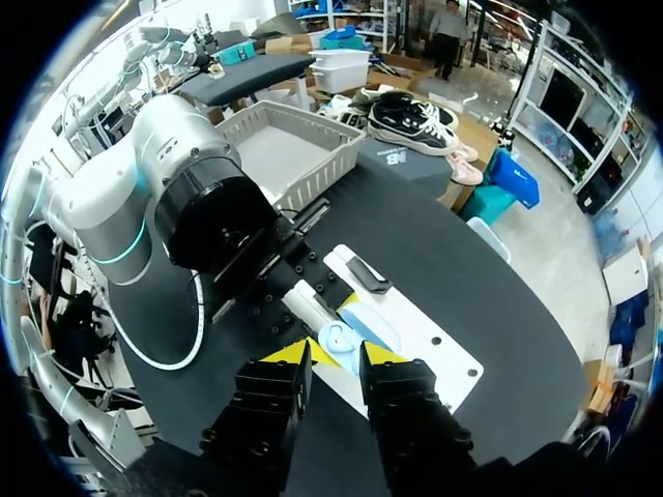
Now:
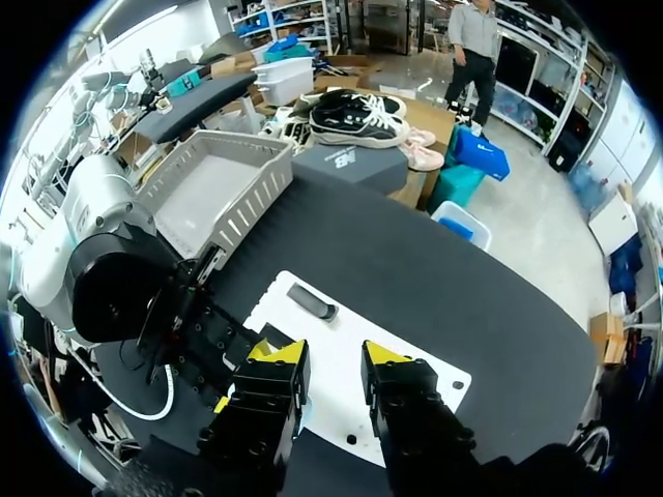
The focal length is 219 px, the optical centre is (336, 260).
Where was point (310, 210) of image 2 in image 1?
[369, 197]
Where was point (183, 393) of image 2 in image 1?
[213, 345]
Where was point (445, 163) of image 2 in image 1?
[482, 181]
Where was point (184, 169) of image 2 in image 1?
[243, 133]
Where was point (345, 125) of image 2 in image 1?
[402, 127]
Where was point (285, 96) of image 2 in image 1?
[338, 85]
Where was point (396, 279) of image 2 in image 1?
[437, 271]
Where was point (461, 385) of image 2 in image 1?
[475, 373]
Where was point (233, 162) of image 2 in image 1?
[295, 137]
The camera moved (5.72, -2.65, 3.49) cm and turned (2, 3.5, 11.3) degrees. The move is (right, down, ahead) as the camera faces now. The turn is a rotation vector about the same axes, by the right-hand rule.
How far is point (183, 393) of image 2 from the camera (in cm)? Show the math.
Match in image 1: (213, 345)
Lens distortion: too large to triangulate
Depth ≈ 23.1 cm
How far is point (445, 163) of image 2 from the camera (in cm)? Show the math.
Match in image 1: (482, 181)
Lens distortion: too large to triangulate
Depth ≈ 100.9 cm
